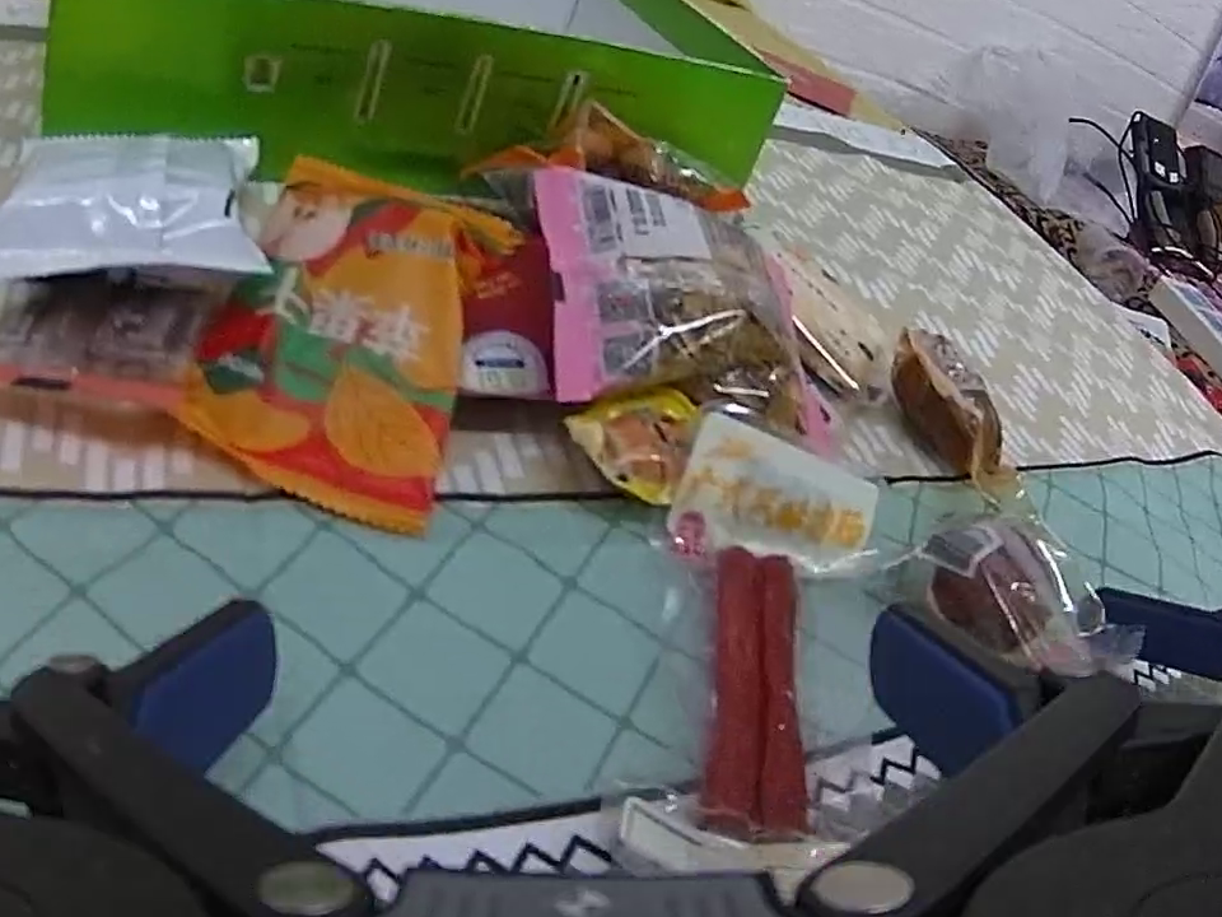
Question: in the photo, does the orange bag at pixel x=330, y=364 have to go down or up to get to the green box at pixel x=386, y=36?
Answer: up

Question: if the fingers only open to 30 mm, is the orange bag at pixel x=330, y=364 narrow enough for them? (yes/no)
Answer: no

Question: Move the green box at pixel x=386, y=36, not the camera: which way, horizontally, gets it centred in the image?
Answer: right

